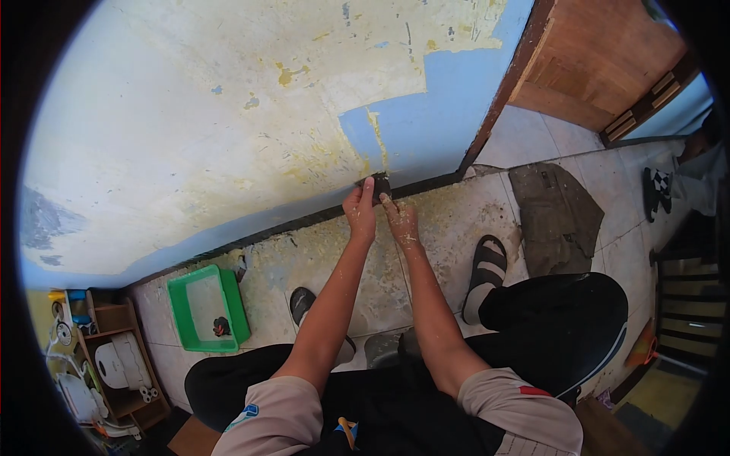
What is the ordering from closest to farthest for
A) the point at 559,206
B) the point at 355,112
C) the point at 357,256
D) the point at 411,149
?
the point at 355,112 → the point at 411,149 → the point at 357,256 → the point at 559,206

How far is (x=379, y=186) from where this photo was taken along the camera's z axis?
1.633 ft

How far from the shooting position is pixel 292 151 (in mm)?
307

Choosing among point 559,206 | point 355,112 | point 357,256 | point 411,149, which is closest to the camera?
point 355,112

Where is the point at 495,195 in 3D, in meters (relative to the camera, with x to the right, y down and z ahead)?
(0.379, -0.112, 0.686)

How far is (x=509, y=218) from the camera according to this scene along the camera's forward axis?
2.208 ft

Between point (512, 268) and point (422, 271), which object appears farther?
point (512, 268)

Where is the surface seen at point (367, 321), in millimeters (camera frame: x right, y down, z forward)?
(-34, 284, 684)

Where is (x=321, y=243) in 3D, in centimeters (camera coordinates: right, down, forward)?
(-18.0, 4.5, 72.9)

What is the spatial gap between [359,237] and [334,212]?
24.6 cm

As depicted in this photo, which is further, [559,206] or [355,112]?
[559,206]

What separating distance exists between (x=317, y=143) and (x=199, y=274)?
69.9 centimetres

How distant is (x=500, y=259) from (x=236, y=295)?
88.2cm

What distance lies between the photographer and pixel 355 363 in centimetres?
67.3

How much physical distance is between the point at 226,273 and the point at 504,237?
3.100ft

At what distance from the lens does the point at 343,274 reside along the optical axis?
0.43 m

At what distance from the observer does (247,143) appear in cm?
25.0

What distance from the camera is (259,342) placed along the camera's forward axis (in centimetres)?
71.9

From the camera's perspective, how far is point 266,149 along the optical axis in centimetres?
27.8

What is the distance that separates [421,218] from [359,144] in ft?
1.32

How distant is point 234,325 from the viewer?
24.25 inches

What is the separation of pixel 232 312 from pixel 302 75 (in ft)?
2.44
